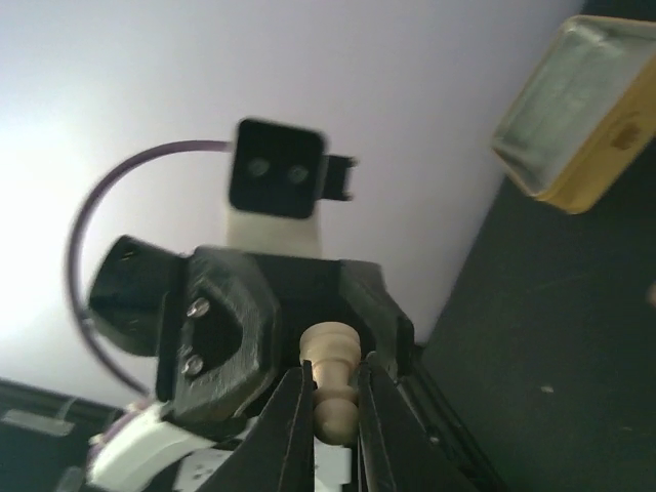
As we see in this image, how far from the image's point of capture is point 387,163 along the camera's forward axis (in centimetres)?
66.1

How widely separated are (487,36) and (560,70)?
0.522ft

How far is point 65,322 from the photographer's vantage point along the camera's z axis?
2.204 ft

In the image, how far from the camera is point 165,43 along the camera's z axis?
1.918 ft

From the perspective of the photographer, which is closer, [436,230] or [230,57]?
[230,57]

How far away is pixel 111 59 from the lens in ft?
1.907

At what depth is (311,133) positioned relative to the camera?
0.592ft

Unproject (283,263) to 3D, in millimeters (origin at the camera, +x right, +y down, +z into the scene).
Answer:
(-18, 7, 175)

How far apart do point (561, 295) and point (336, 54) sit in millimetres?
460

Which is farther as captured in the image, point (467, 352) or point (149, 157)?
point (149, 157)

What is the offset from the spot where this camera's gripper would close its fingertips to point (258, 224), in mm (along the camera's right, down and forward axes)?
(-33, -44, 92)

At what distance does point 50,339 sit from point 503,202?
77.1 cm

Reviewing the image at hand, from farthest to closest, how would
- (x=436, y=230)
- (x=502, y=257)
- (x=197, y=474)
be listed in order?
(x=436, y=230) > (x=502, y=257) > (x=197, y=474)

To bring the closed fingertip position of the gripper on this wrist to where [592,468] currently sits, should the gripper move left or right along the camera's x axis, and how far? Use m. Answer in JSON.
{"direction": "right", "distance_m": 0.222}

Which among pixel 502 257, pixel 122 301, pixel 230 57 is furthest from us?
pixel 230 57

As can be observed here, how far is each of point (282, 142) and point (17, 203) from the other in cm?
63.4

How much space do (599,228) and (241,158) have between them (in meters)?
0.394

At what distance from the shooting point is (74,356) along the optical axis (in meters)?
0.687

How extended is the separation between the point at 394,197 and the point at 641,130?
35.0cm

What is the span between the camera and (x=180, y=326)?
0.170 m

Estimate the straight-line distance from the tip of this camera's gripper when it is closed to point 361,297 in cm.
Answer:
4.5

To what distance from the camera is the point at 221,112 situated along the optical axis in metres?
0.616

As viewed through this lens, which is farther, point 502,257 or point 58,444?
point 58,444

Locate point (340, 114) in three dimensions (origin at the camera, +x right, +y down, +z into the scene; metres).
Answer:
(0.027, -0.211, 0.636)

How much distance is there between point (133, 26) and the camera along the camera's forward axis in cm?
57.4

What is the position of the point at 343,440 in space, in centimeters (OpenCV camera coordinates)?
(0.4, 3.9, 8.1)

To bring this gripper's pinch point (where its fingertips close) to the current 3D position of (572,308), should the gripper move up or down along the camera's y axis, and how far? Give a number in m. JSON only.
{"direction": "down", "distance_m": 0.029}
